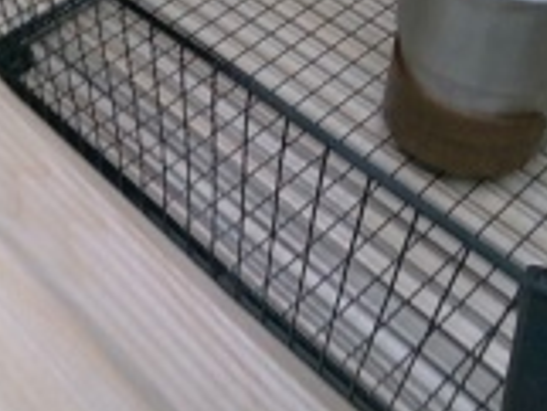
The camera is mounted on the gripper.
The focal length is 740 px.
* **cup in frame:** Yes
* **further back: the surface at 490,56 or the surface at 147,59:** The surface at 147,59
